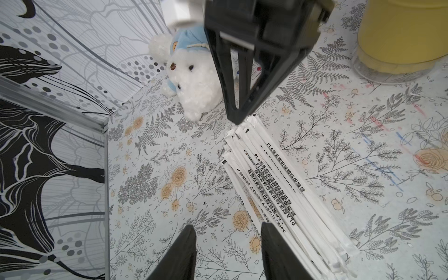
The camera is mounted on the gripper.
To grasp the soft toy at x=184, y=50, the jaws have to slide left.
Counting only the direction the gripper points, the soft toy is ahead of the jaw tips by 0.287 m.
